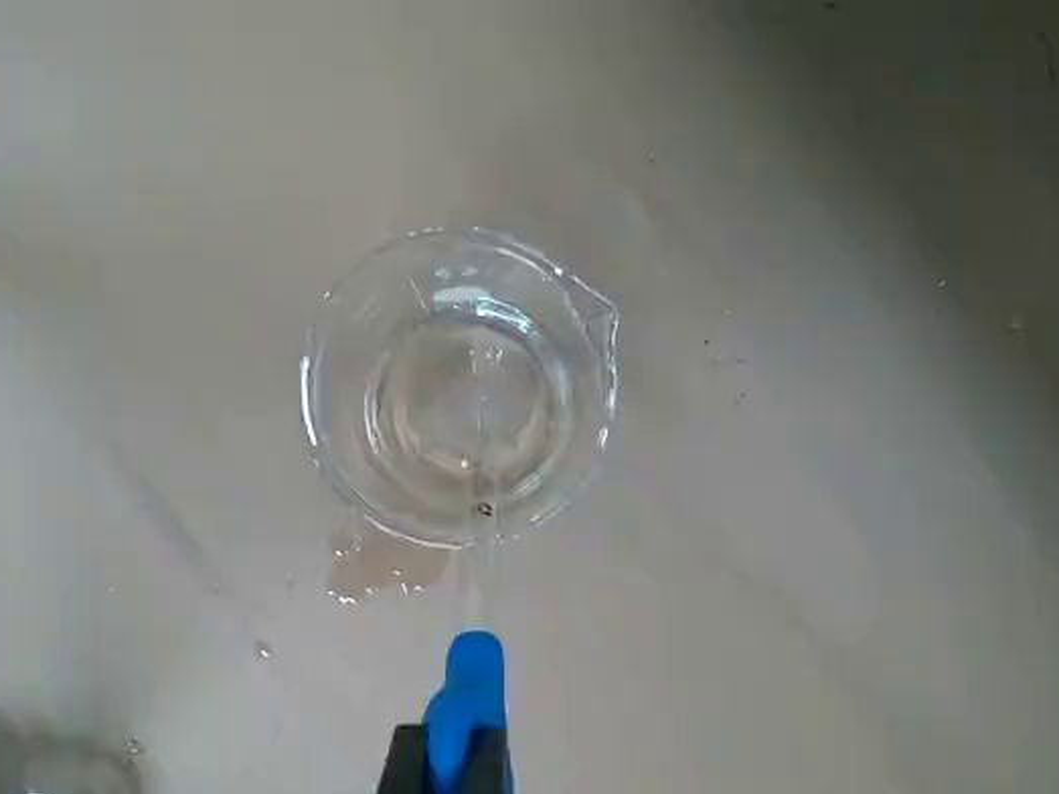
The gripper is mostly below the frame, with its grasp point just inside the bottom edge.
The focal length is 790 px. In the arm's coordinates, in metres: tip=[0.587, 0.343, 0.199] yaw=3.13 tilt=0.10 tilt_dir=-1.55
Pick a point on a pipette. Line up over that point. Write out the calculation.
Pipette: at (480, 580)
Where the gripper would land: (480, 606)
Offset right in the image: about 0.000 m
Offset up in the image: about 0.011 m
Image right, in the arm's axes = (cos(yaw), sin(yaw)) = (cos(3.13), sin(3.13)) = (-1.000, 0.012)
Image up, in the arm's axes = (-sin(yaw), cos(yaw)) = (-0.012, -1.000)
Move = offset right * image right + offset up * image up = 0.000 * (-1.000, 0.012) + 0.011 * (-0.012, -1.000) = (0.000, -0.011) m
Goal = tip + move = (0.587, 0.343) + (0.000, -0.011) = (0.587, 0.332) m
Distance to move = sqrt(0.000^2 + (-0.011)^2) = 0.011 m
Lined up before the move (within 0.02 m)? 0.011 < 0.02, so yes
